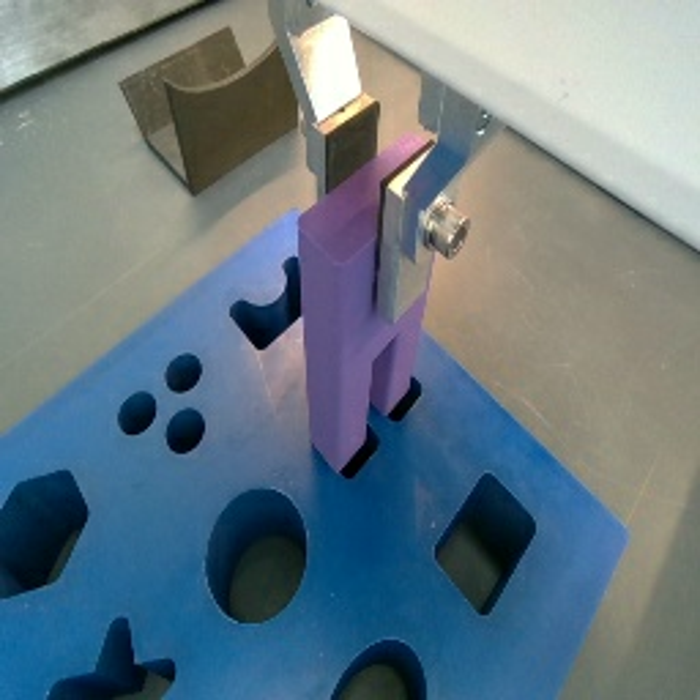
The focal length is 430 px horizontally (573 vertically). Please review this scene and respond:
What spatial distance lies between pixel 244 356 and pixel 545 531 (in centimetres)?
15.7

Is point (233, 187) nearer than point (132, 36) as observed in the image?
Yes

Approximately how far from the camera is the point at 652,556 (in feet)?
0.762

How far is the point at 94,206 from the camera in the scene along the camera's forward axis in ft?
1.168

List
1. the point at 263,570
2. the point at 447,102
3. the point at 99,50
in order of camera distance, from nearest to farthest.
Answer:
the point at 447,102
the point at 263,570
the point at 99,50

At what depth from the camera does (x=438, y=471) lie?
0.654 ft

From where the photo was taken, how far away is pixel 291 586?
0.221m

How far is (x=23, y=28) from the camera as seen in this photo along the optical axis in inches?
16.74

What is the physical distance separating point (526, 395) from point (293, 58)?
225mm

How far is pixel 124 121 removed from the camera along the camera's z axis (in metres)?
0.413

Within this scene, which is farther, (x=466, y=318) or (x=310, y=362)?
(x=466, y=318)

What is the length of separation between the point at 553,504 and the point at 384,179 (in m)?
0.142

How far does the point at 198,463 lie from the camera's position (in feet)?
0.654

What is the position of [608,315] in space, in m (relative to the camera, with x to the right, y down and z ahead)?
(0.194, -0.020, 0.309)

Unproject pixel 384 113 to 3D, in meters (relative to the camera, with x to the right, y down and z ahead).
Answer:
(0.042, -0.179, 0.425)

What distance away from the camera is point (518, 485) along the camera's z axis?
0.646 feet

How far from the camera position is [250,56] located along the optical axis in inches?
18.66

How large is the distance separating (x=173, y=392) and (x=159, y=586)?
7.9 cm

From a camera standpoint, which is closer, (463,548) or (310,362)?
(310,362)

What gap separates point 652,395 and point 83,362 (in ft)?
1.240

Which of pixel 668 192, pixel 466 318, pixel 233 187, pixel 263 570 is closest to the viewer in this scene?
pixel 668 192

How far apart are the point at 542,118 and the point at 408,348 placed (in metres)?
0.130

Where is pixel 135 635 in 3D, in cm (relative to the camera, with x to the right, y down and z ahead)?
(-8.1, 8.3, 16.6)
